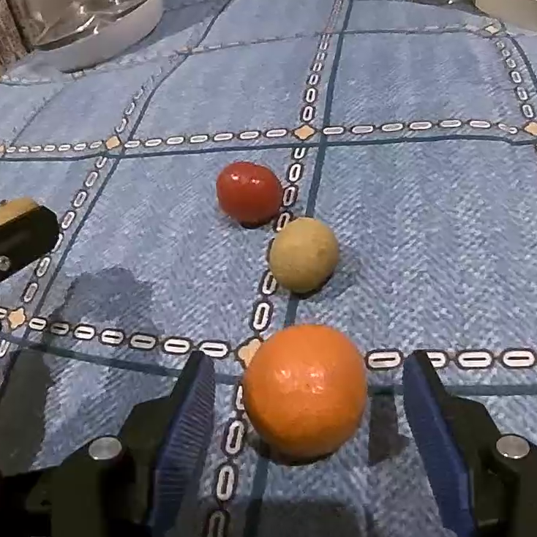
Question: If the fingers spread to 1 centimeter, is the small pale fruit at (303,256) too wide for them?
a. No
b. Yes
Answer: b

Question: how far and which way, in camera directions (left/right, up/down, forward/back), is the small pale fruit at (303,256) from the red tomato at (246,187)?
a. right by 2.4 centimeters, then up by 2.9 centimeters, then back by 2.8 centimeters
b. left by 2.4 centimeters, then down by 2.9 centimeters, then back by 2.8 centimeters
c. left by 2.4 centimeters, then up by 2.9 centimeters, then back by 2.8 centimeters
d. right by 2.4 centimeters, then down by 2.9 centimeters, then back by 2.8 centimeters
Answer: d

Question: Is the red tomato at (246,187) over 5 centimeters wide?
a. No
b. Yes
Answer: a

